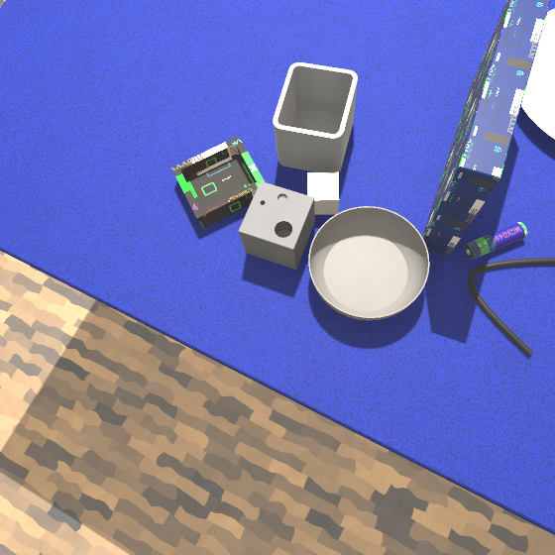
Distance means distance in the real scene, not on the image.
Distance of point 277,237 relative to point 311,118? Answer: 0.198m.
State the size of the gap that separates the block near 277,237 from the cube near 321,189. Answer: 0.007m.
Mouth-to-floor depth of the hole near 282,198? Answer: 0.004m.
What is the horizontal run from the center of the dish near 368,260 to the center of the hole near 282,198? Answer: 0.109m.
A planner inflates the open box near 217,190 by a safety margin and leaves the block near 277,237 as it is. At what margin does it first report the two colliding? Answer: 0.011m.
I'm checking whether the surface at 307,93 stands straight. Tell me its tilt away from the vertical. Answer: 0 deg.
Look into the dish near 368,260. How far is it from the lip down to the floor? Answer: 0.035m.
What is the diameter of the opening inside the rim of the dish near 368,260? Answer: 0.121m.
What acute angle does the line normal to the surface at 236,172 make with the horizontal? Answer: 90 deg.
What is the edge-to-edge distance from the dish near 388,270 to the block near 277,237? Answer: 0.011m.
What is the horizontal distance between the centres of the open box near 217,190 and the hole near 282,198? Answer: 0.091m.
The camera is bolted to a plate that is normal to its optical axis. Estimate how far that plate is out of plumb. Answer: 71 deg.
